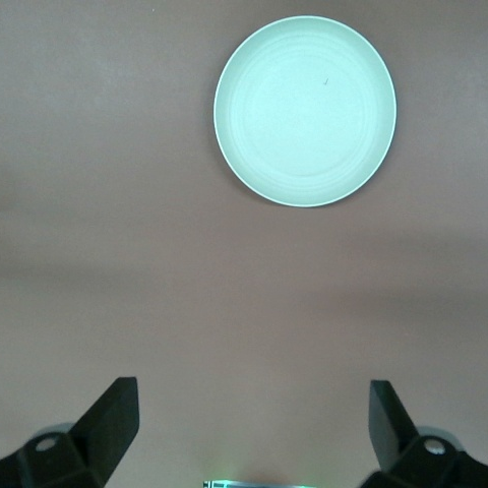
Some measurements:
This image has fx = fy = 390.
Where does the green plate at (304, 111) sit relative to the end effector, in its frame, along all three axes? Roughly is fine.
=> 0.04 m to the right, 0.19 m up, 0.36 m forward.
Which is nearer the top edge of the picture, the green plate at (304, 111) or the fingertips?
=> The green plate at (304, 111).
